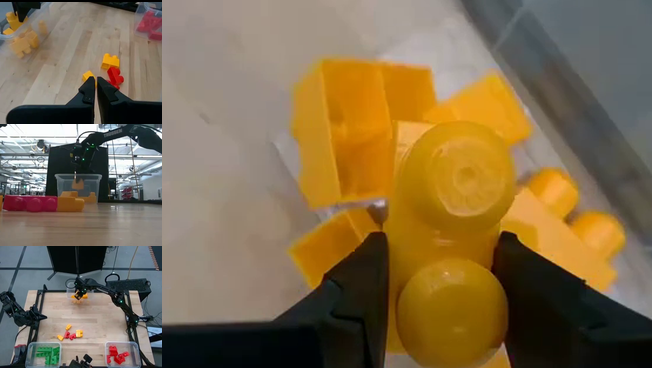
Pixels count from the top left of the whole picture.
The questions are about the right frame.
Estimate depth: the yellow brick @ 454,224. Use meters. 0.087 m
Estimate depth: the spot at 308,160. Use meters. 0.180 m
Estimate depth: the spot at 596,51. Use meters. 0.219 m
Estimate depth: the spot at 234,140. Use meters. 0.232 m
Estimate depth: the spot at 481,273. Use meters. 0.087 m
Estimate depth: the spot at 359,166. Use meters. 0.179 m
